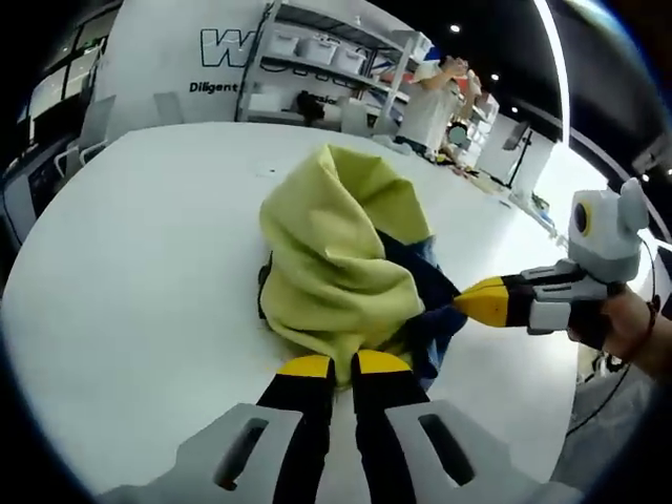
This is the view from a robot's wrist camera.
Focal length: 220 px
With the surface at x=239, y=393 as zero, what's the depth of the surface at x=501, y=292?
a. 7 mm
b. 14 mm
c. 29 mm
c. 29 mm
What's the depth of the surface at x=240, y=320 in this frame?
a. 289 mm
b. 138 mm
b. 138 mm
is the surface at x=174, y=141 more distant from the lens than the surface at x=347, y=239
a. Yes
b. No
a. Yes
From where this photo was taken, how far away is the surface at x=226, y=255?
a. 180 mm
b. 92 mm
a. 180 mm
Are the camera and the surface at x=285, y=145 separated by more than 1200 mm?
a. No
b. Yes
a. No
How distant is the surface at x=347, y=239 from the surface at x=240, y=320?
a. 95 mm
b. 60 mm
a. 95 mm
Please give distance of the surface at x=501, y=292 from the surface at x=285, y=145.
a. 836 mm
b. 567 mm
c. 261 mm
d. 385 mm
b. 567 mm
